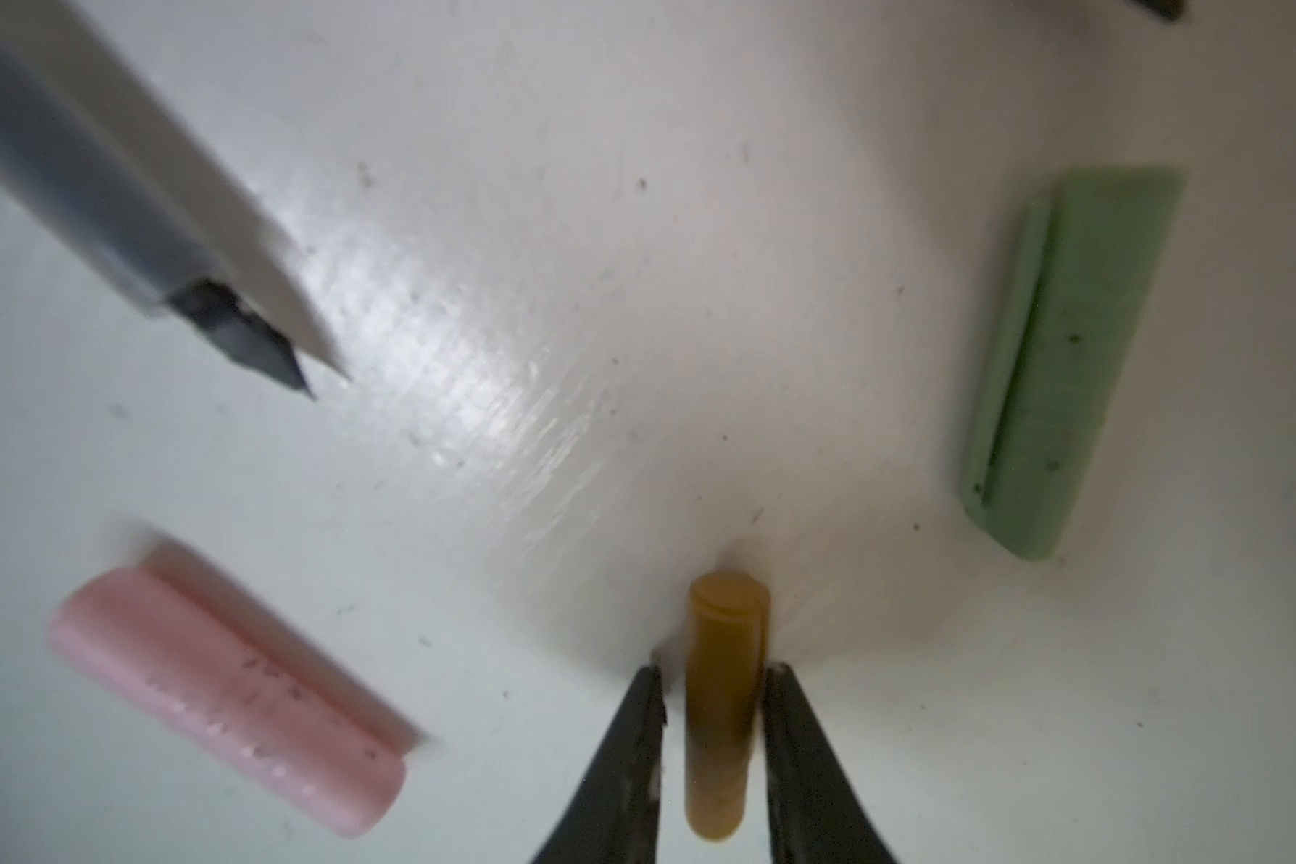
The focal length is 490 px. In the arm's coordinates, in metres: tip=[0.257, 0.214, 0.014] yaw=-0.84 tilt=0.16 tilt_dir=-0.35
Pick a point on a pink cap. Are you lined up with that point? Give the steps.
Pink cap: at (225, 702)
Spot straight below the gripper: (708, 695)
Error right in the picture ≈ -0.077 m
Error up in the picture ≈ 0.014 m
Picture right, in the arm's axes = (cos(yaw), sin(yaw)) = (cos(-0.84), sin(-0.84)) = (0.667, -0.745)
Picture up, in the arm's axes = (-sin(yaw), cos(yaw)) = (0.745, 0.667)
Move = error right · picture right + error up · picture up = -0.077 · (0.667, -0.745) + 0.014 · (0.745, 0.667) = (-0.041, 0.067) m
Target = tip + move = (0.257, 0.214) + (-0.041, 0.067) = (0.216, 0.281) m
Distance to move = √((-0.041)² + 0.067²) = 0.079 m
Lined up (within 0.02 m)? 0.079 ≥ 0.02, so no
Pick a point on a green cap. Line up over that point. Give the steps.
Green cap: at (1070, 362)
Spot straight below the gripper: (708, 695)
Error right in the picture ≈ 0.050 m
Error up in the picture ≈ 0.062 m
Picture right, in the arm's axes = (cos(yaw), sin(yaw)) = (cos(-0.84), sin(-0.84)) = (0.667, -0.745)
Picture up, in the arm's axes = (-sin(yaw), cos(yaw)) = (0.745, 0.667)
Move = error right · picture right + error up · picture up = 0.050 · (0.667, -0.745) + 0.062 · (0.745, 0.667) = (0.080, 0.004) m
Target = tip + move = (0.257, 0.214) + (0.080, 0.004) = (0.337, 0.218) m
Distance to move = √(0.080² + 0.004²) = 0.080 m
Lined up already (within 0.02 m)? 0.080 ≥ 0.02, so no
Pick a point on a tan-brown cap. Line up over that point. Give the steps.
Tan-brown cap: at (723, 634)
Spot straight below the gripper: (708, 695)
Error right in the picture ≈ 0.002 m
Error up in the picture ≈ 0.020 m
Picture right, in the arm's axes = (cos(yaw), sin(yaw)) = (cos(-0.84), sin(-0.84)) = (0.667, -0.745)
Picture up, in the arm's axes = (-sin(yaw), cos(yaw)) = (0.745, 0.667)
Move = error right · picture right + error up · picture up = 0.002 · (0.667, -0.745) + 0.020 · (0.745, 0.667) = (0.016, 0.012) m
Target = tip + move = (0.257, 0.214) + (0.016, 0.012) = (0.273, 0.226) m
Distance to move = √(0.016² + 0.012²) = 0.02000 m
Lined up already (within 0.02 m)? 0.02000 ≥ 0.02, so no
